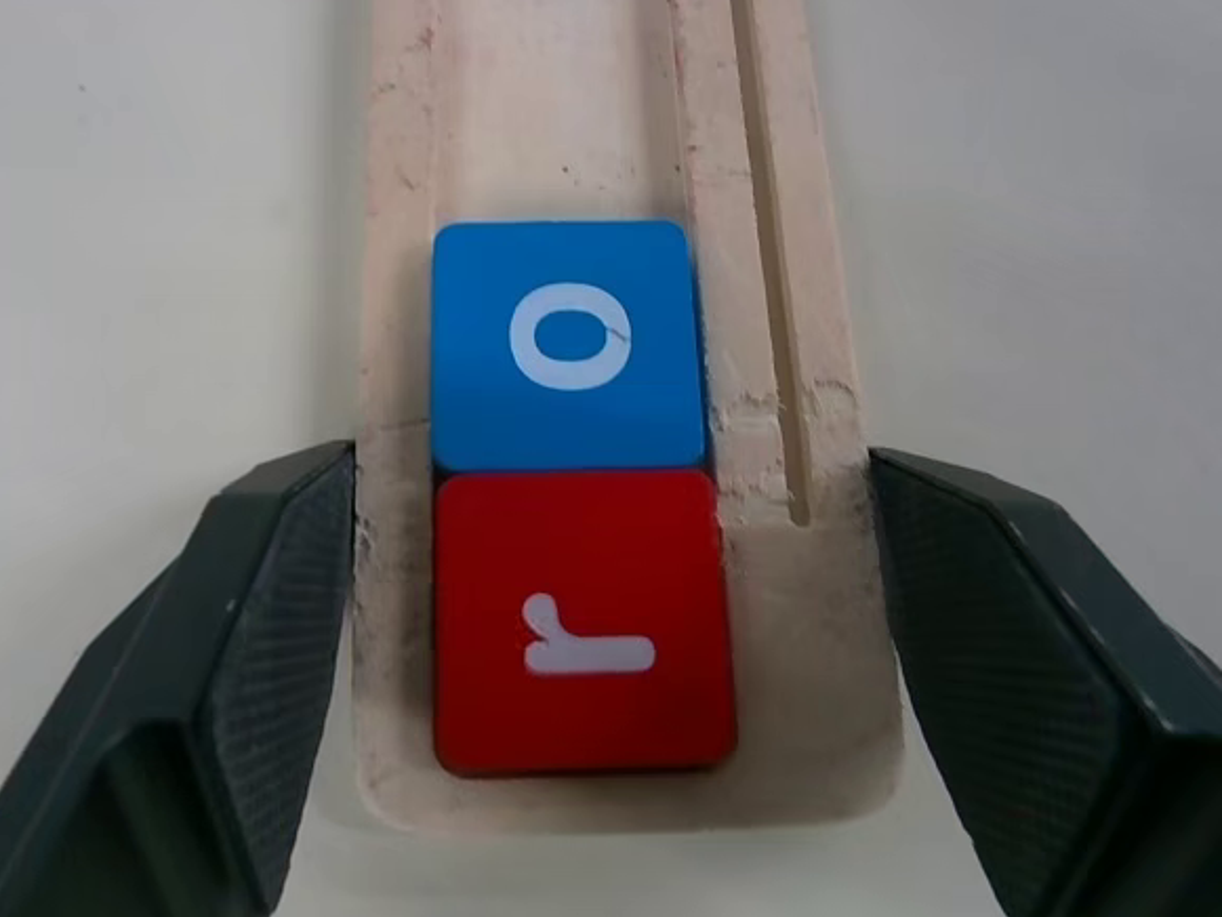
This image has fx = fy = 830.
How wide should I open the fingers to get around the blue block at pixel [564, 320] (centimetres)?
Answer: 3.1
